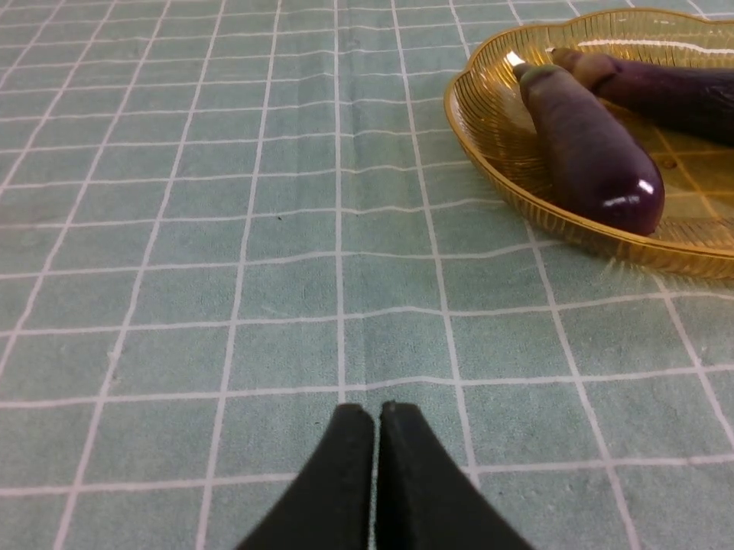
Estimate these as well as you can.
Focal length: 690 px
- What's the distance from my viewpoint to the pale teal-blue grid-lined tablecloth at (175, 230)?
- approximately 34.9cm
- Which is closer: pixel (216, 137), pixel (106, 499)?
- pixel (106, 499)
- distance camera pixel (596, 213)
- approximately 29.6cm
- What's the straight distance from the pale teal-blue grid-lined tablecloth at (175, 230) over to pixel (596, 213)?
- approximately 20.2cm
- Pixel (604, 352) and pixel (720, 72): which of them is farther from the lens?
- pixel (720, 72)
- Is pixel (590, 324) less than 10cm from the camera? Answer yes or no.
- no
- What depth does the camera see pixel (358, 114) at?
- approximately 43.1cm
